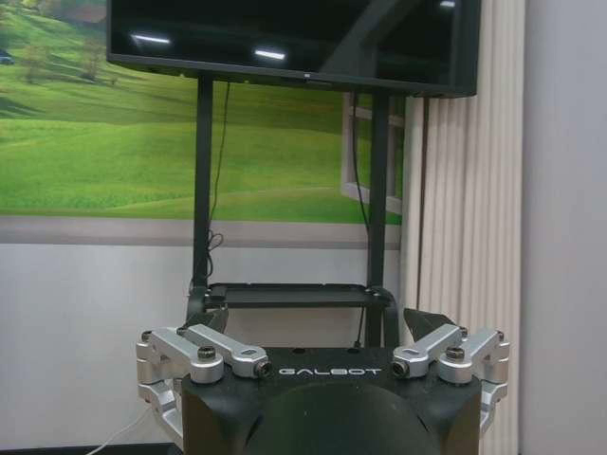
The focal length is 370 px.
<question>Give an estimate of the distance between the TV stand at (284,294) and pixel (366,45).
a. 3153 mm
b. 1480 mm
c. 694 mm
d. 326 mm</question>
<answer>c. 694 mm</answer>
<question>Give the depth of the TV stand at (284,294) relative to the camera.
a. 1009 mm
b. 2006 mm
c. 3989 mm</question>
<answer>a. 1009 mm</answer>
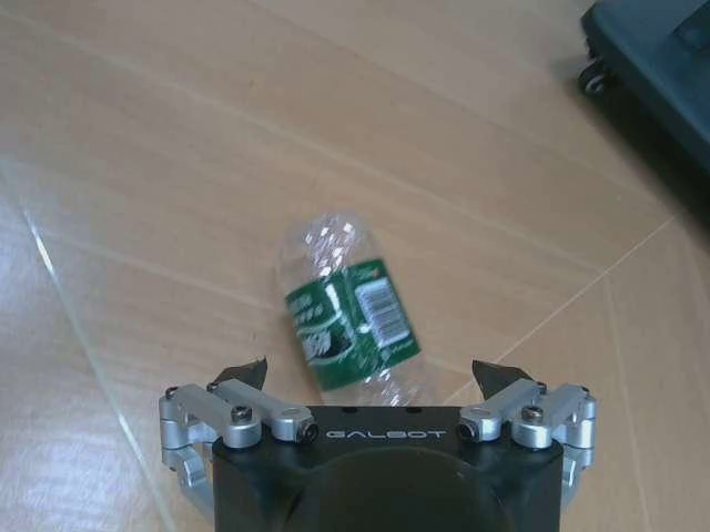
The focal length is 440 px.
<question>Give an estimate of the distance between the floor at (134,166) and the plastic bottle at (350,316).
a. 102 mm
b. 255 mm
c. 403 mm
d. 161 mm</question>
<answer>d. 161 mm</answer>
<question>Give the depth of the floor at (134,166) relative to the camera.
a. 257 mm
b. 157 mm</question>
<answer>a. 257 mm</answer>
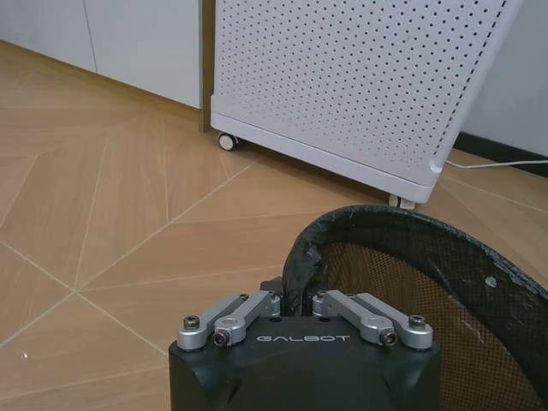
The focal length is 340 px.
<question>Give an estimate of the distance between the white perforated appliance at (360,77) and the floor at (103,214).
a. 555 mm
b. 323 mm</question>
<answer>a. 555 mm</answer>
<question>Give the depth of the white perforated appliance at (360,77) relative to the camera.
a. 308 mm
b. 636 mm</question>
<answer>b. 636 mm</answer>
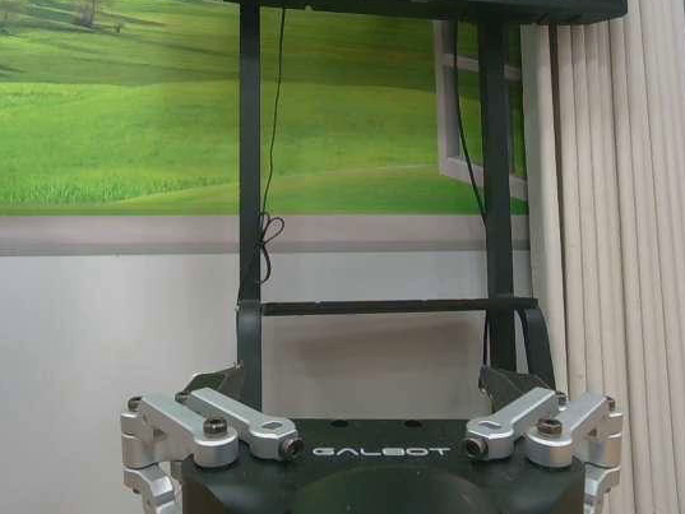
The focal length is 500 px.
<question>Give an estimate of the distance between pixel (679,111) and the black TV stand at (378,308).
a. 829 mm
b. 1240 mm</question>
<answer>a. 829 mm</answer>
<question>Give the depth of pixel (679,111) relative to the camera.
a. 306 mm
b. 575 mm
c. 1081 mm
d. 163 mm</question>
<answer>c. 1081 mm</answer>
